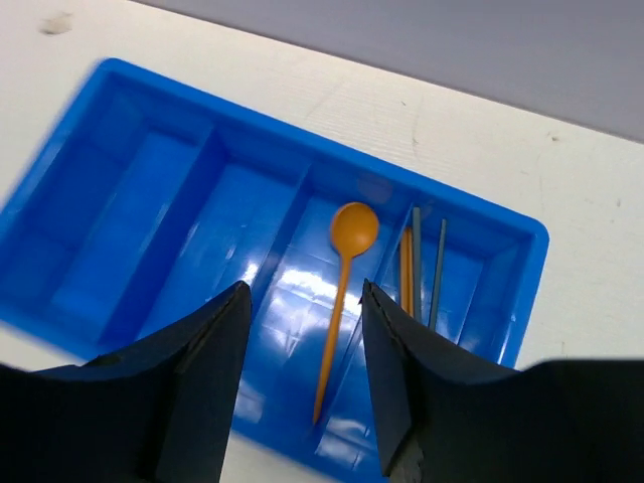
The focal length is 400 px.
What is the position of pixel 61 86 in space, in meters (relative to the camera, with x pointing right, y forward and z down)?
(-0.254, 0.379, -0.157)

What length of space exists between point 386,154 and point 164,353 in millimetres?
317

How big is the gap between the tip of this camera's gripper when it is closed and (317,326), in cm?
17.9

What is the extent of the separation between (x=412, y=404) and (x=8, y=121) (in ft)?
1.508

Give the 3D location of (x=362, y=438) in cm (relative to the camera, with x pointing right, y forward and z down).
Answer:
(3.1, 30.4, 14.8)

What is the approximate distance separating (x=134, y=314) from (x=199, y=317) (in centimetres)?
22.8

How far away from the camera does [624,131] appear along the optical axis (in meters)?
0.366

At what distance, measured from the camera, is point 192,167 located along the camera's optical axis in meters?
0.301

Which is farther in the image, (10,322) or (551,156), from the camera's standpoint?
(551,156)

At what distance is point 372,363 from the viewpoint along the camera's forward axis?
0.116 m

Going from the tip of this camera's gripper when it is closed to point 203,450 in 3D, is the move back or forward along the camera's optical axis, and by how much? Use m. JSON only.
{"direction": "back", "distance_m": 0.059}

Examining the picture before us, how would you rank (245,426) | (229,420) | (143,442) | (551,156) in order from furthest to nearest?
1. (551,156)
2. (245,426)
3. (229,420)
4. (143,442)

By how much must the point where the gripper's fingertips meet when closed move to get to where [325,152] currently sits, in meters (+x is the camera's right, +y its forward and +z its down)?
(0.009, 0.133, -0.085)

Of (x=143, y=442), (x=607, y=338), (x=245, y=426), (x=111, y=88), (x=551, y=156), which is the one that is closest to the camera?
(x=143, y=442)

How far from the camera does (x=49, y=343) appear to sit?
24.3cm

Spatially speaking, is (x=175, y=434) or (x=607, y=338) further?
(x=607, y=338)

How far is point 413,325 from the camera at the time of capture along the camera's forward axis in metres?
0.100

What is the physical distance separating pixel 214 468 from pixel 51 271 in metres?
0.286

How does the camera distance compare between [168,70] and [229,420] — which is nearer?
[229,420]

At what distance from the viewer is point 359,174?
29.1 cm

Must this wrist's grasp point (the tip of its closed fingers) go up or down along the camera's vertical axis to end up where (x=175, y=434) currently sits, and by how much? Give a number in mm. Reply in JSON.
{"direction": "down", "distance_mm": 18}

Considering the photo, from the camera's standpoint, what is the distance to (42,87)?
37.9cm

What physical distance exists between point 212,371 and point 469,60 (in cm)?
35.6

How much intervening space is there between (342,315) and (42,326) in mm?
209

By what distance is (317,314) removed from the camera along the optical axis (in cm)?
32.4

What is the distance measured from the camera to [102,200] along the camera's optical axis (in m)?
0.337

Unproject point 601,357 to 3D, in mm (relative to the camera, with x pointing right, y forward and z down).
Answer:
(229, 320, 90)
